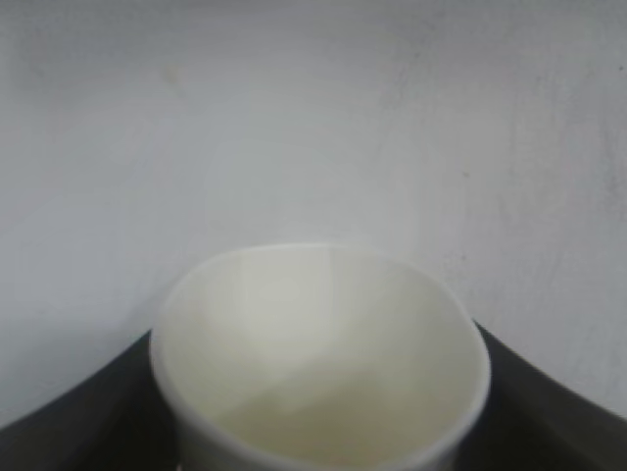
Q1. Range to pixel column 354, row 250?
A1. 13.4 centimeters

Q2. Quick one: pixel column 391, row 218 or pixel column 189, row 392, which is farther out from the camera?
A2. pixel column 391, row 218

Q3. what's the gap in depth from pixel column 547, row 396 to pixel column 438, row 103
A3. 4.5 centimeters

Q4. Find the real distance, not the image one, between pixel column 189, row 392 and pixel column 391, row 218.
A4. 6.4 centimeters

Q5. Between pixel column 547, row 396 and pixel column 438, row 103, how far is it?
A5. 7.3 centimeters

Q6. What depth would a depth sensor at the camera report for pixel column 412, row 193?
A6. 12.9 centimeters

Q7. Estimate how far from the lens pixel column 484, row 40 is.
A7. 12.1 centimeters

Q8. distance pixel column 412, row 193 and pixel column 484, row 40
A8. 4.0 centimeters

